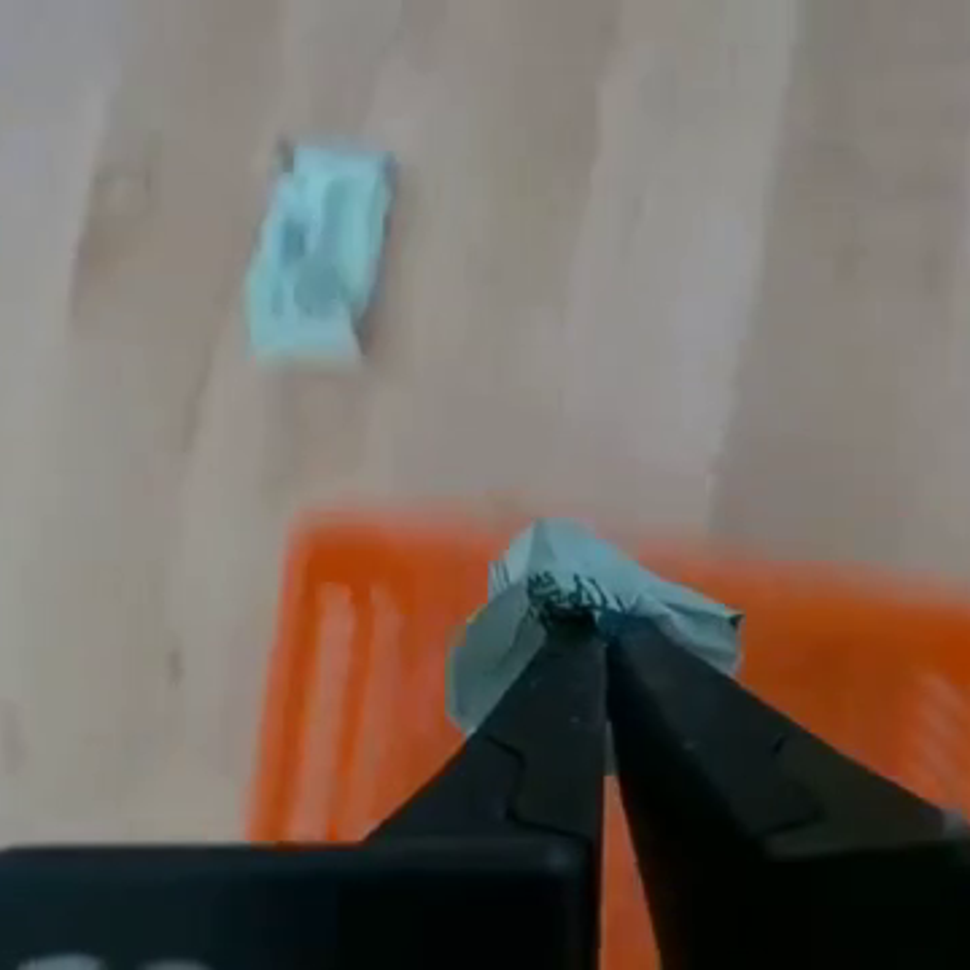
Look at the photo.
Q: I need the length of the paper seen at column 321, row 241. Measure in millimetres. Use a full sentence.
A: The maximum extent of the paper seen at column 321, row 241 is roughly 58mm.
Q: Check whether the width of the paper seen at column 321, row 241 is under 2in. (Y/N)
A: Y
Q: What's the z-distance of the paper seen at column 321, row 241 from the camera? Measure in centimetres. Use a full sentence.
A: The paper seen at column 321, row 241 appears at a camera distance of 23.1cm.
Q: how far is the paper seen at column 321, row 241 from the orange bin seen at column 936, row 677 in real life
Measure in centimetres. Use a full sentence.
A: The actual distance between the orange bin seen at column 936, row 677 and the paper seen at column 321, row 241 is close to 18.5cm.
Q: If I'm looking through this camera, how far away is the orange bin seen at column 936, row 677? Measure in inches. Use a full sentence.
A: The camera sees the orange bin seen at column 936, row 677 at a depth of 7.6in.
